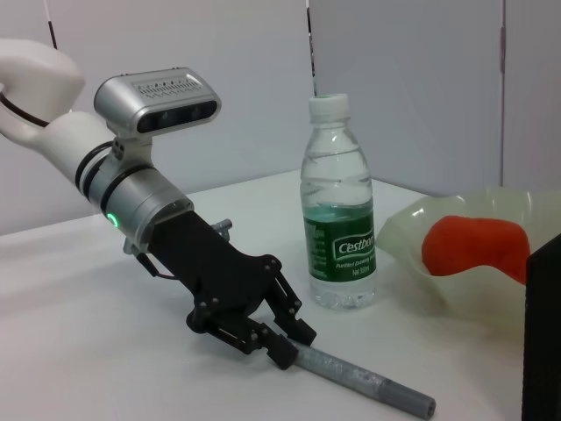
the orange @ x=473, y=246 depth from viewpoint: 42.1 cm
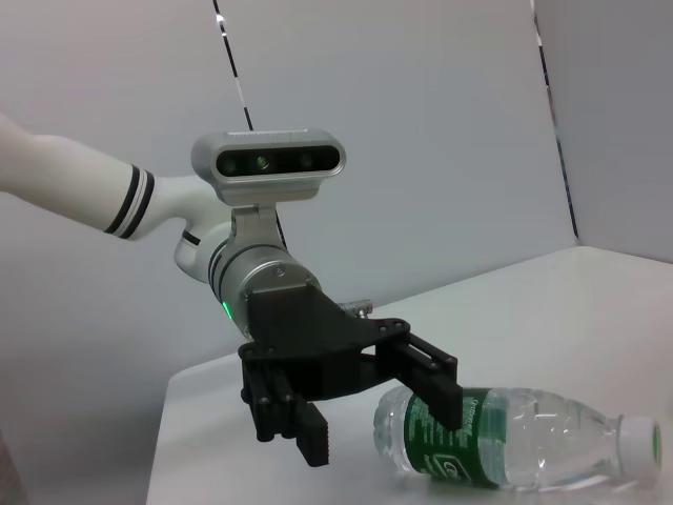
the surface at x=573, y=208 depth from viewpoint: 90.5 cm
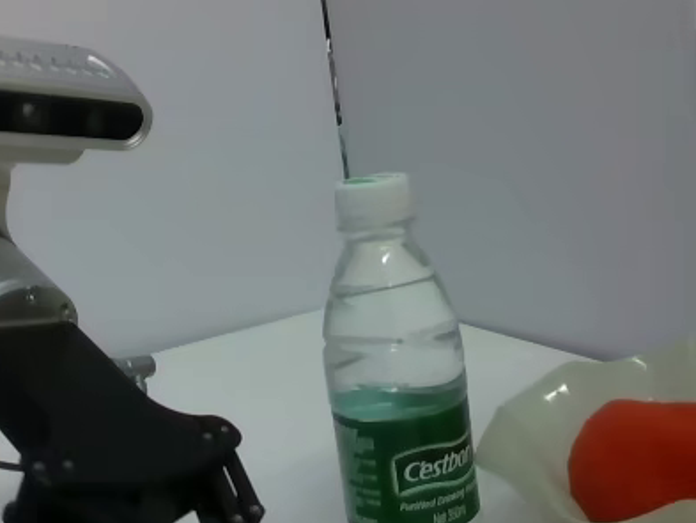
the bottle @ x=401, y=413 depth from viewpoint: 43.5 cm
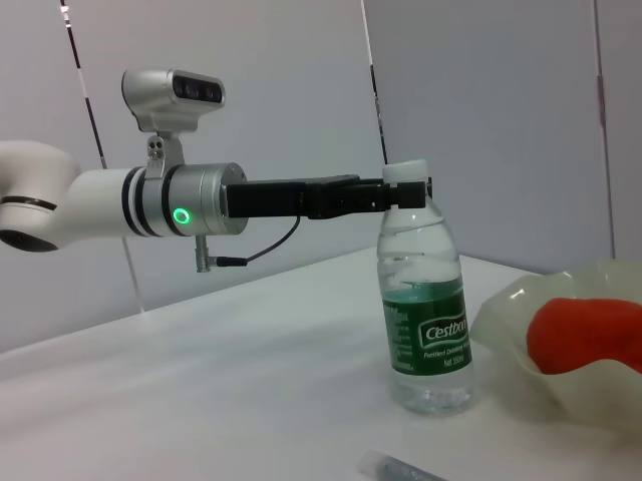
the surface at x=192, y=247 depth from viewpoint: 86.5 cm
